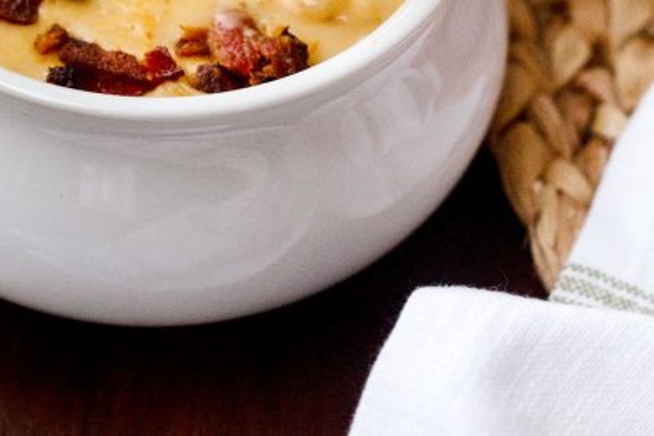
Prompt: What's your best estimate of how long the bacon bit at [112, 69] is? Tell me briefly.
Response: The estimated length of the bacon bit at [112, 69] is 1.0 in.

